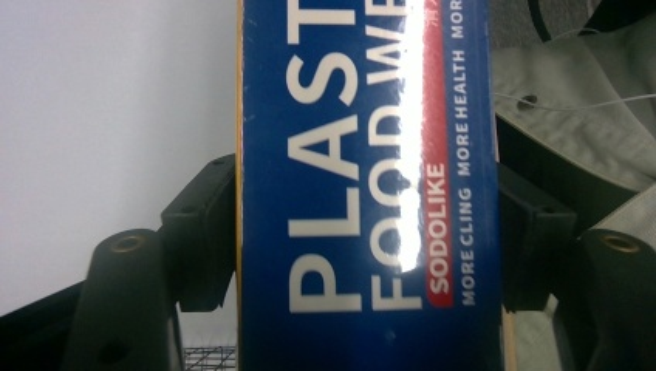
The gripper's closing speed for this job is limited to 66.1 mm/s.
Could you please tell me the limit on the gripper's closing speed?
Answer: 66.1 mm/s
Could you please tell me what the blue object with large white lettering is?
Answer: It appears to be a box of plastic food wrap.
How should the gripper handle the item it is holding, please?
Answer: Hold it firmly but gently by its sides so that the packaging is not crushed.
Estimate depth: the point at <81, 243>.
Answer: 25 cm.
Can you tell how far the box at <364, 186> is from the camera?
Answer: 7 cm.
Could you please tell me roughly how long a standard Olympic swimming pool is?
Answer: About 50 metres
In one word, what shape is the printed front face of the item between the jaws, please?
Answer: Rectangular
